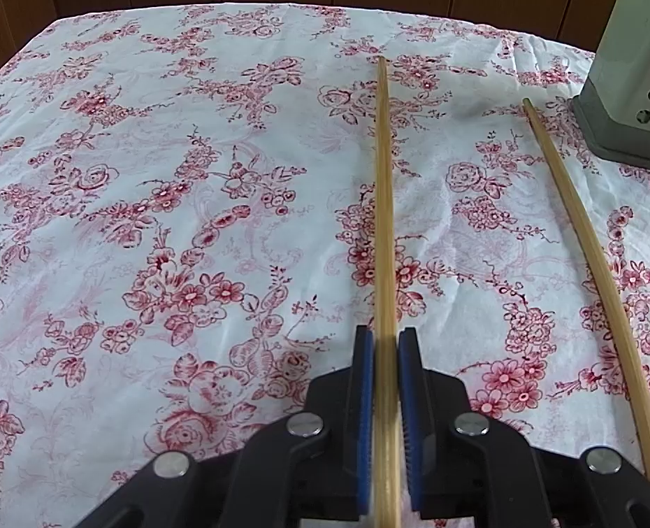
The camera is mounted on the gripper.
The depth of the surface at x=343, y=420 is 8.4 centimetres.
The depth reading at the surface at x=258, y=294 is 14.2 centimetres.
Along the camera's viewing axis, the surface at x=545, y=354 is 12.7 centimetres out.
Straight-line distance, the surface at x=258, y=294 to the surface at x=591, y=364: 11.6 centimetres.
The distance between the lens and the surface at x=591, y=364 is 12.4 centimetres.
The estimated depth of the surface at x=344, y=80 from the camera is 21.7 centimetres.
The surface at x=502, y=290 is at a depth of 14.2 centimetres.
